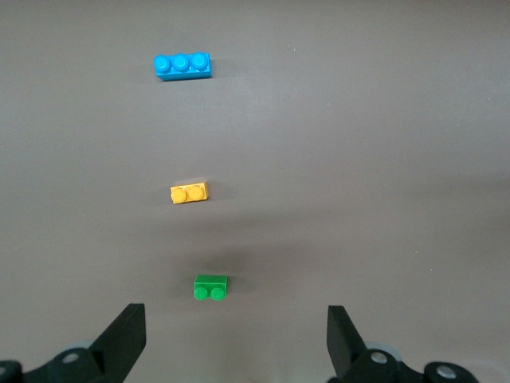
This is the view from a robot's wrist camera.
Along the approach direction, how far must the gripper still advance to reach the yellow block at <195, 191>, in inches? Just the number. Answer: 15.8
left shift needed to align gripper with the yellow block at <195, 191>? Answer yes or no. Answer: yes
